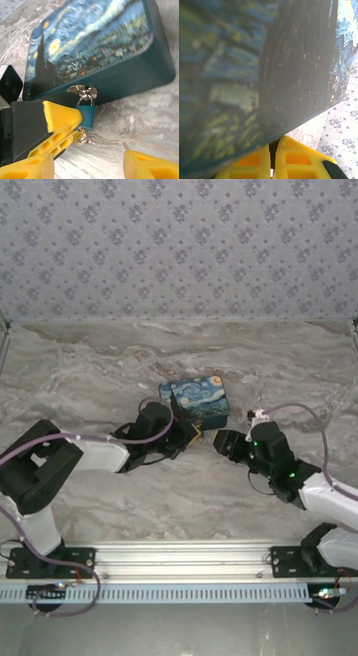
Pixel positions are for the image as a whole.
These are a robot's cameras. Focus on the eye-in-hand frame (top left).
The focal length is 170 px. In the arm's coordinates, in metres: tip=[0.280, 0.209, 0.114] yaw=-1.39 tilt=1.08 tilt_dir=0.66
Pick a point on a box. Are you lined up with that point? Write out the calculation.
Box: pixel (94, 40)
Going straight down, the gripper lands at: (156, 166)
Error right in the picture ≈ -0.007 m
Error up in the picture ≈ 0.109 m
Picture right, in the arm's axes = (cos(yaw), sin(yaw)) = (cos(-1.39), sin(-1.39)) = (0.180, -0.984)
Picture up, in the arm's axes = (-sin(yaw), cos(yaw)) = (0.984, 0.180)
Move = error right · picture right + error up · picture up = -0.007 · (0.180, -0.984) + 0.109 · (0.984, 0.180) = (0.106, 0.027) m
Goal = tip + move = (0.280, 0.209) + (0.106, 0.027) = (0.386, 0.236) m
Distance to move = √(0.106² + 0.027²) = 0.109 m
Lined up (within 0.02 m)? 0.109 ≥ 0.02, so no
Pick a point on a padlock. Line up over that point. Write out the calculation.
Padlock: pixel (87, 115)
Going straight down, the gripper lands at: (156, 166)
Error right in the picture ≈ -0.045 m
Error up in the picture ≈ 0.051 m
Picture right, in the arm's axes = (cos(yaw), sin(yaw)) = (cos(-1.39), sin(-1.39)) = (0.180, -0.984)
Picture up, in the arm's axes = (-sin(yaw), cos(yaw)) = (0.984, 0.180)
Move = error right · picture right + error up · picture up = -0.045 · (0.180, -0.984) + 0.051 · (0.984, 0.180) = (0.042, 0.053) m
Goal = tip + move = (0.280, 0.209) + (0.042, 0.053) = (0.322, 0.262) m
Distance to move = √(0.042² + 0.053²) = 0.068 m
Lined up before the move (within 0.02 m)? 0.068 ≥ 0.02, so no
